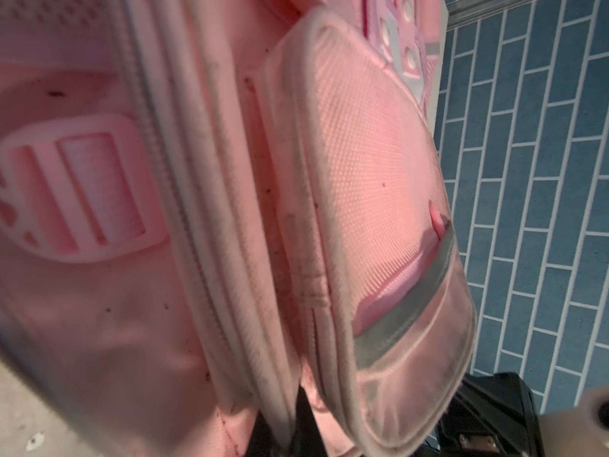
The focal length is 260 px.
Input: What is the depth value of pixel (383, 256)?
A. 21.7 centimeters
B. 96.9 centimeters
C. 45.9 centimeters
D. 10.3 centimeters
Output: D.
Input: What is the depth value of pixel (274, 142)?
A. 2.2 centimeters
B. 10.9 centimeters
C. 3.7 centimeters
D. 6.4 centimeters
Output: D.
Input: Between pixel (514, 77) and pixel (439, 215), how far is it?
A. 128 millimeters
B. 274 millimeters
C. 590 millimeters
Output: C.
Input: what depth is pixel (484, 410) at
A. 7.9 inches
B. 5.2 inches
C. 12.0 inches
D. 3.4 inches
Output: A.
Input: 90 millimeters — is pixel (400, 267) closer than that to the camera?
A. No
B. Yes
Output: A.
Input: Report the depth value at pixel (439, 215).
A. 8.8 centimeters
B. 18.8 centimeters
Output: B.
